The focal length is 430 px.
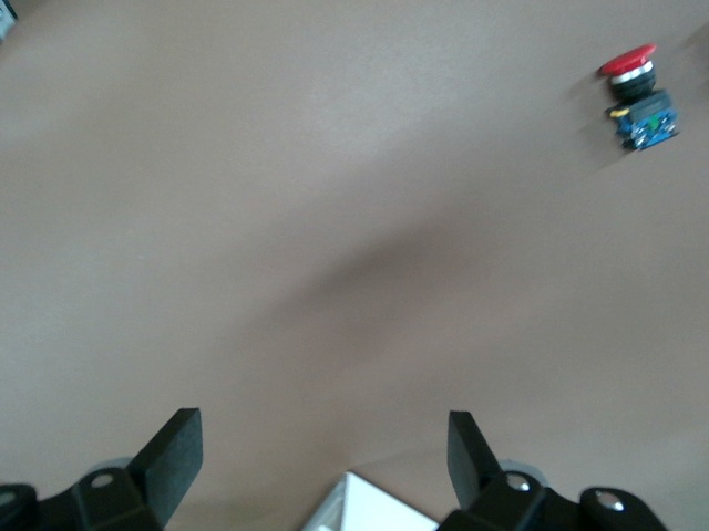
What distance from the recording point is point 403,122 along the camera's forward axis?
392mm

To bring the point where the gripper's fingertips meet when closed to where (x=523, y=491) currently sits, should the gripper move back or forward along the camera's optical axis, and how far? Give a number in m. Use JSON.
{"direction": "back", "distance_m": 0.063}

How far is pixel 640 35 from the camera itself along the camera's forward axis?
0.361m

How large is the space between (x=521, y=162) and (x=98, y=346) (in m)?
0.489

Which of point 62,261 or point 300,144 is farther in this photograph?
point 62,261

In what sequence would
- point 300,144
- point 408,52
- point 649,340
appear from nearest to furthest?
point 408,52, point 300,144, point 649,340

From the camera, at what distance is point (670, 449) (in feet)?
1.545

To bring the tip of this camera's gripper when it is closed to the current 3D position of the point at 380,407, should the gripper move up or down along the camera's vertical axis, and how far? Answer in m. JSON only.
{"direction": "down", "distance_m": 0.097}

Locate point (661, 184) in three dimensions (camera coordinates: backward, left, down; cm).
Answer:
(-39.3, -28.2, -7.7)

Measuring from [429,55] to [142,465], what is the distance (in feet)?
1.228

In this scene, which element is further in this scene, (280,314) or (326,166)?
(280,314)

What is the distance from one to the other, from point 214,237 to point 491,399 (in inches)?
13.46

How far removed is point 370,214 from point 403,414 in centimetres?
22.8

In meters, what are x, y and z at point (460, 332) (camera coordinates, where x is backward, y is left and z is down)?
(-0.447, -0.107, 0.068)

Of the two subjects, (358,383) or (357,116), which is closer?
(357,116)

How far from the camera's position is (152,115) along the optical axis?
1.327 feet

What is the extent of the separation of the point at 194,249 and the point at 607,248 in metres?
0.411

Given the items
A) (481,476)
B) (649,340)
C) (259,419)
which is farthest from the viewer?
(259,419)

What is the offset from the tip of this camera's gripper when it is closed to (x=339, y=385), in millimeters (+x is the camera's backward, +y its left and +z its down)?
(-310, 9, 71)

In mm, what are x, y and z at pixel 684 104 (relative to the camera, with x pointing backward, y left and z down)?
(-374, -288, -143)

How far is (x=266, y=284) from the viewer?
1.463 ft

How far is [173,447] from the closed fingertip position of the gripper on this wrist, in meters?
0.058

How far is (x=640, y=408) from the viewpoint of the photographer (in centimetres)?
45.9

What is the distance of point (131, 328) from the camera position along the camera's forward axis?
1.542 feet

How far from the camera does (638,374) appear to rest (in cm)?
44.8

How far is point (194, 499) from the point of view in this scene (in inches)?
20.95

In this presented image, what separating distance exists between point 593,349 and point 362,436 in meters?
0.267
